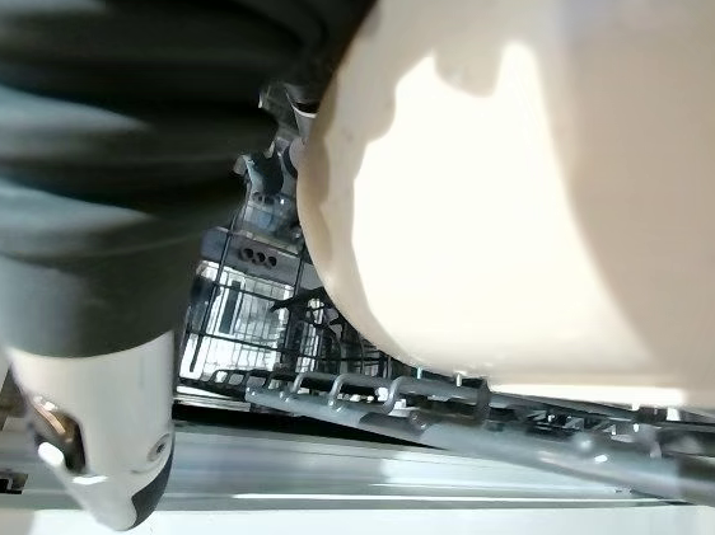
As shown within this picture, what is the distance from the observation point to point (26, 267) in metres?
0.054

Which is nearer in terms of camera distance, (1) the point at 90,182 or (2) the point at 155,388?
(1) the point at 90,182

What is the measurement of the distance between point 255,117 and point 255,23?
0.012 metres

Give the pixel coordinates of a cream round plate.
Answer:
(541,181)

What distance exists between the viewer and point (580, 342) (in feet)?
0.235

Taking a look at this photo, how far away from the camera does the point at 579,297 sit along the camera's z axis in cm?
6.8

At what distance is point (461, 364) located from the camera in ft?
0.306

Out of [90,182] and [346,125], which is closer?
[90,182]

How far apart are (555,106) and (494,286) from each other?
0.030m

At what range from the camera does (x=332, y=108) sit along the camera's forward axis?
3.27 inches

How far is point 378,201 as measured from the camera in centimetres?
8.3

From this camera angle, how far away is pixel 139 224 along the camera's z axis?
0.174 ft

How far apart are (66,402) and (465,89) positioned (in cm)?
8.9

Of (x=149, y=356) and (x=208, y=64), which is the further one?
(x=149, y=356)

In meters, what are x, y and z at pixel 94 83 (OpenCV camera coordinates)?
(-0.030, -0.021, 0.046)

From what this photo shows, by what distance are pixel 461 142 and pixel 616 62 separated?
2.2 cm

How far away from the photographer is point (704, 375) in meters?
0.068

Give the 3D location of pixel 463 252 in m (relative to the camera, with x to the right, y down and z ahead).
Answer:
(0.019, -0.003, 0.076)
